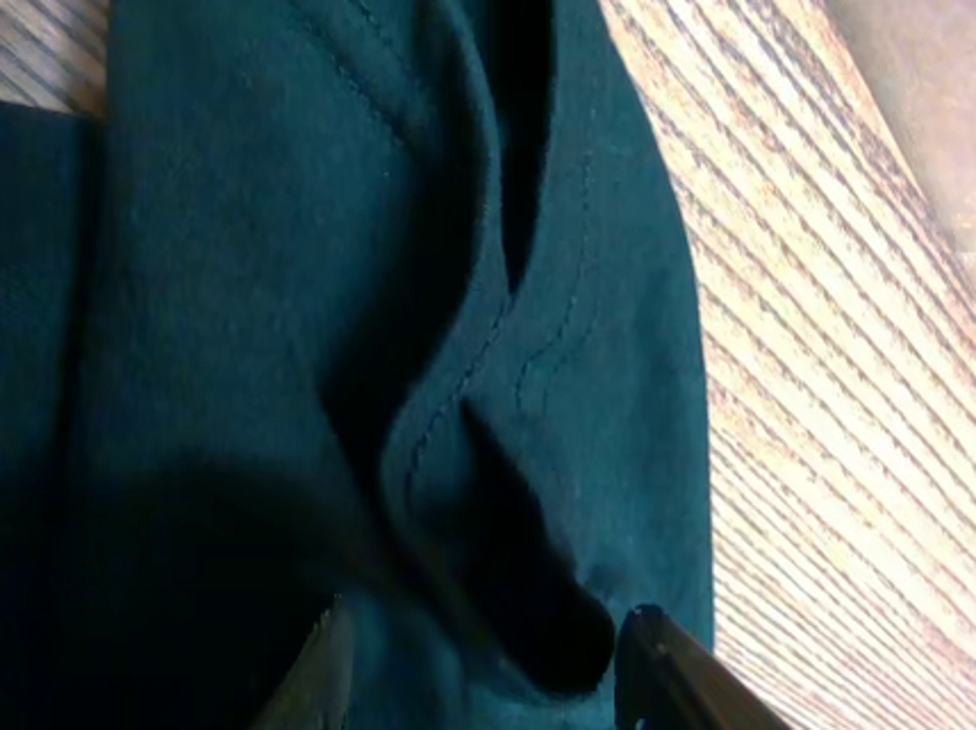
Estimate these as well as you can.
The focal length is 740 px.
the smeared black cloth garment @ (230, 355) lateral side relative to the gripper: Left.
forward fingertip travel left to the smeared black cloth garment @ (230, 355): 1.6 centimeters.
up-down alignment to the smeared black cloth garment @ (230, 355), tool frame: Up by 3.2 centimeters.
